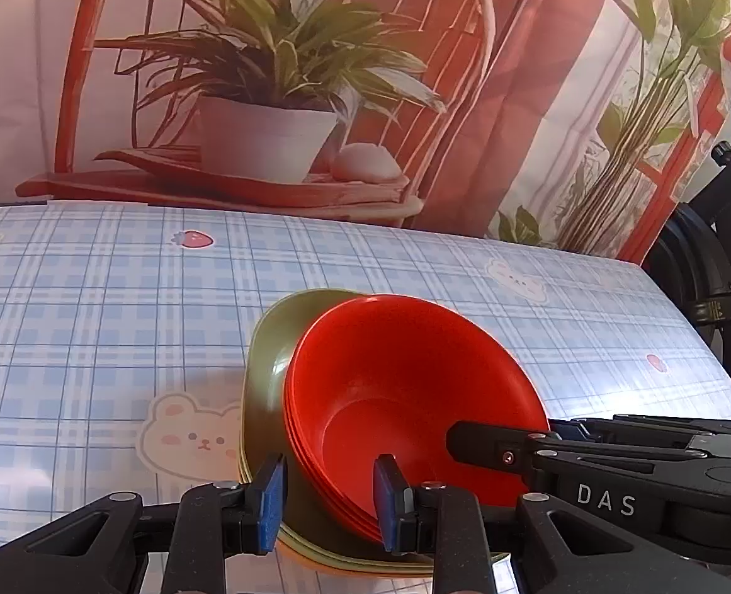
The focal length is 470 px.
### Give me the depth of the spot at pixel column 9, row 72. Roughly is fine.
It's 31 cm away.

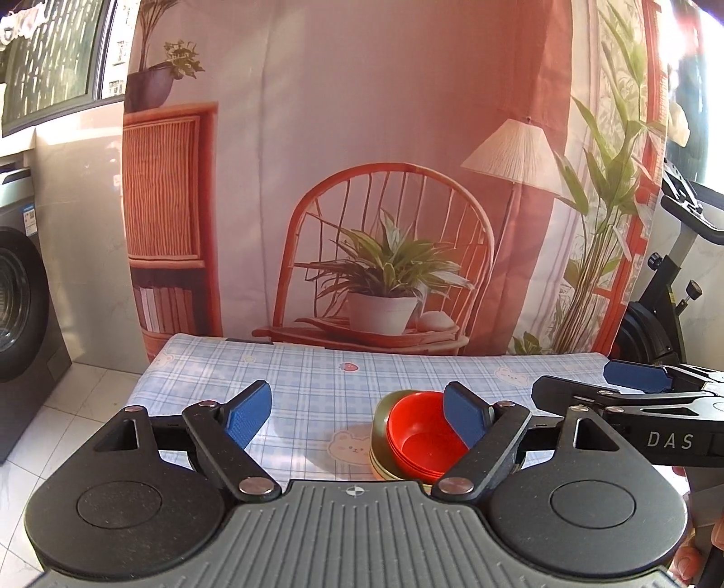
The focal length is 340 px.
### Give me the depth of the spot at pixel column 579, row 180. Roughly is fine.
It's 58 cm away.

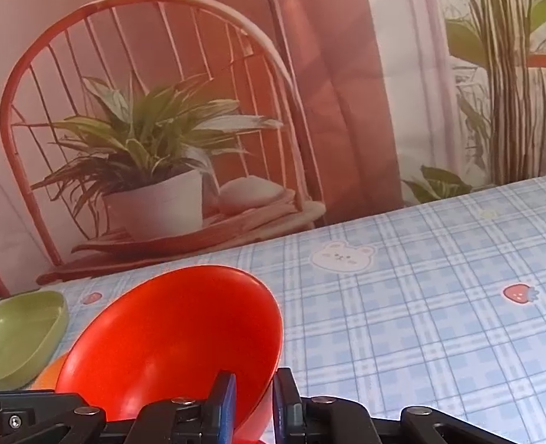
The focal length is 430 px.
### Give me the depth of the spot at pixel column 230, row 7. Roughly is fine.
It's 48 cm away.

